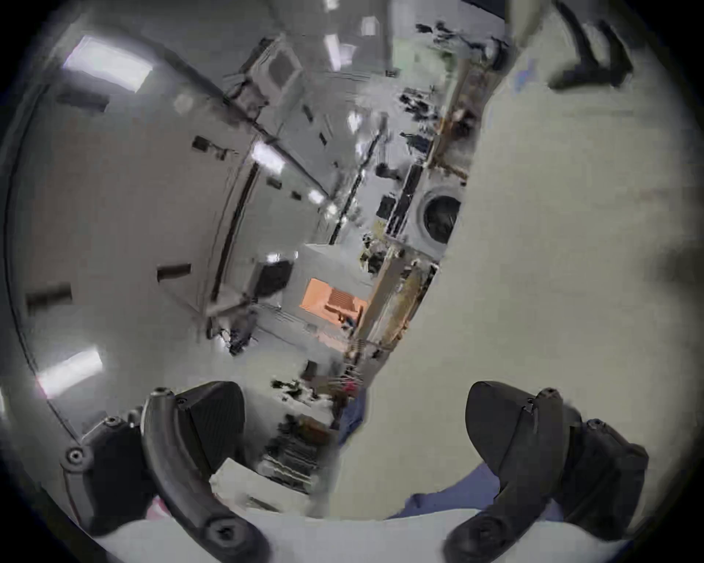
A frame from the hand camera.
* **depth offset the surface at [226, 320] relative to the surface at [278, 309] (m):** -1.5
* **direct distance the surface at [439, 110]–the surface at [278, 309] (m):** 7.2
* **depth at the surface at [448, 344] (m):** 0.5
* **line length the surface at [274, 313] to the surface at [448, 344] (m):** 6.7
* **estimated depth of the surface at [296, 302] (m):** 6.9
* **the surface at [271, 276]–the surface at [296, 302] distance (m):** 1.6
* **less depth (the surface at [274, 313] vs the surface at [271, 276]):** surface at [271, 276]
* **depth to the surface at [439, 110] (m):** 3.0
